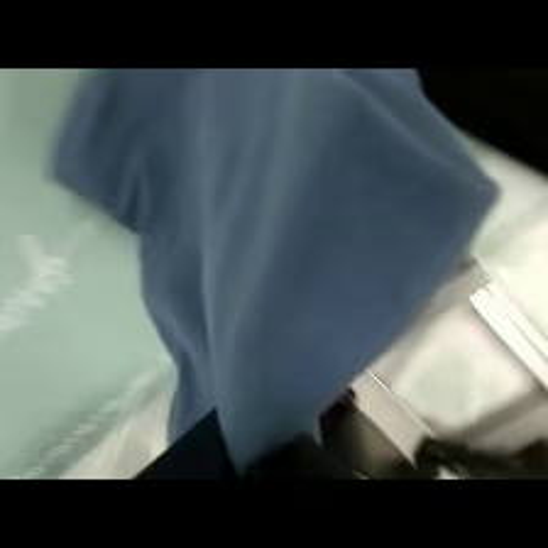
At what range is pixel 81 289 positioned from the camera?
16.70 inches

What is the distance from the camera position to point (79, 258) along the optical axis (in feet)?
1.356

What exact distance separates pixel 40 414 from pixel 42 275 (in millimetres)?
130

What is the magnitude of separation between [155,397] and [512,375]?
0.921ft

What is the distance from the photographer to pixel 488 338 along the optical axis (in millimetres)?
420

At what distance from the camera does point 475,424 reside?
1.486 ft

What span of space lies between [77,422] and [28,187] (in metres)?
0.201

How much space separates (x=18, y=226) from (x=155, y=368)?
14.8 centimetres

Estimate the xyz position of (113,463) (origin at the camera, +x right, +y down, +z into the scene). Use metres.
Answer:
(-0.109, 0.140, 0.492)

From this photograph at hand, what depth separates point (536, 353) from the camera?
42.3 centimetres

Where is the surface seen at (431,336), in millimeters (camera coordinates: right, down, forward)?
(146, 24, 423)

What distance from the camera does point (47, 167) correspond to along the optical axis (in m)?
0.387

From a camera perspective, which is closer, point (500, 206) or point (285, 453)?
point (285, 453)

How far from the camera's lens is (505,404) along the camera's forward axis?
444 millimetres

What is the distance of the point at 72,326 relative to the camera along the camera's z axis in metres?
0.439

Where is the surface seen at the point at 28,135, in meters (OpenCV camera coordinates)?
(-0.142, -0.114, 0.380)

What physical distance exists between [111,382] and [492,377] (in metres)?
0.301

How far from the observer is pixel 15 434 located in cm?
48.8

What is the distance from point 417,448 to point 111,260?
0.291 meters

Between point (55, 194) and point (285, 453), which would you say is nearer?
point (285, 453)
